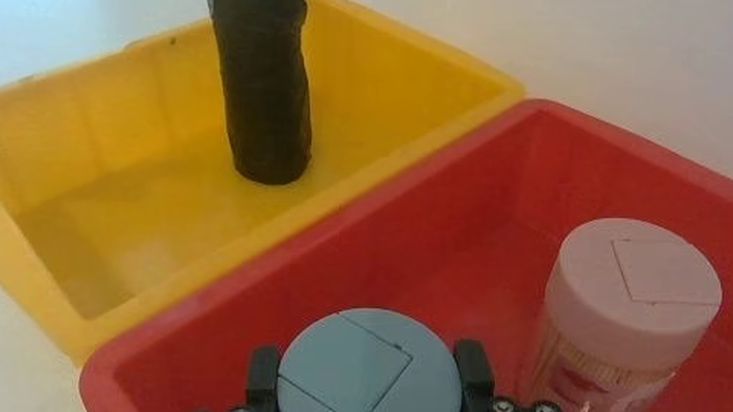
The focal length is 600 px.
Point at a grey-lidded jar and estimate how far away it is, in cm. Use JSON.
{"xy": [362, 388], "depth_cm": 15.8}
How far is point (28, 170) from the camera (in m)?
0.315
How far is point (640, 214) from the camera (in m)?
0.263
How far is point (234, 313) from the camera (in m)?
0.202
